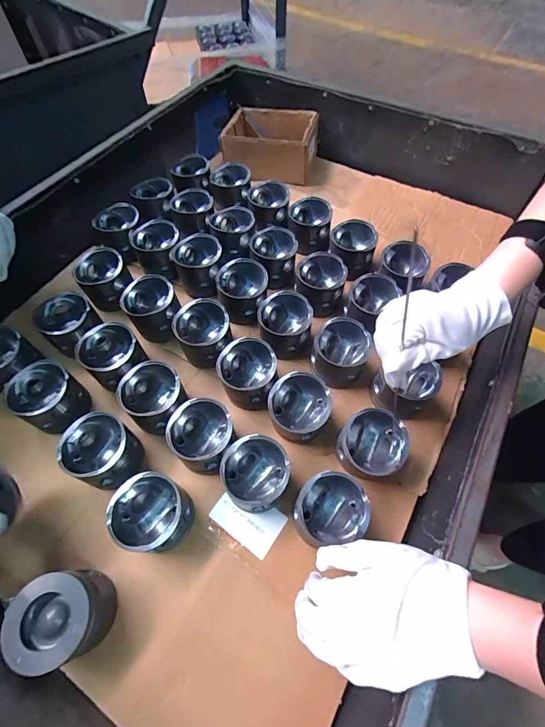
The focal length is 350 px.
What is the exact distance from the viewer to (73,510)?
47.6cm

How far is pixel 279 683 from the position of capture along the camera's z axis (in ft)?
1.312

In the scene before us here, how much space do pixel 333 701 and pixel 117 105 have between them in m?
1.421

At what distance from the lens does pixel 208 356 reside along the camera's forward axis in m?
0.552

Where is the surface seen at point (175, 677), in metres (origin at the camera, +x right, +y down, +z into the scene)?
(-0.108, 0.349, 0.397)

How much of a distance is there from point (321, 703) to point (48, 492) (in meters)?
0.419

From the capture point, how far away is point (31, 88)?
2.637 feet

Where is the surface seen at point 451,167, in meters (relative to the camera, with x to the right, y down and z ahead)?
(0.379, -0.415, 0.742)

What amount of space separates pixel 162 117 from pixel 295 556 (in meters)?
0.835

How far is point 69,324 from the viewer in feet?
1.799

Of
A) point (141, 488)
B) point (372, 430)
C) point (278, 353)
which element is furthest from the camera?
point (278, 353)

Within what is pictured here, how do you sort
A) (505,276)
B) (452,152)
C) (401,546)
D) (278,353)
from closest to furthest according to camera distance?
(401,546) → (505,276) → (278,353) → (452,152)

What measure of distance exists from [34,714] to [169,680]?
0.419 feet

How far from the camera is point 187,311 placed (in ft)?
1.806

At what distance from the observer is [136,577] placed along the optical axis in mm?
439

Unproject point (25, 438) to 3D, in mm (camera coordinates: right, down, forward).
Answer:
(-367, 112, 528)

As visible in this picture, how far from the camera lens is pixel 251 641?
41.8cm

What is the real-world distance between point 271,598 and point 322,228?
603 mm

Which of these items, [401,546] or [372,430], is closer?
[401,546]

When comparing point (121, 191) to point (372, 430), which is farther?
point (121, 191)

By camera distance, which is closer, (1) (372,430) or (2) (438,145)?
(1) (372,430)

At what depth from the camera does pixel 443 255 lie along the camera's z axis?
0.703m

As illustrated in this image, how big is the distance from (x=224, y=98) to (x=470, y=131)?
0.536 metres
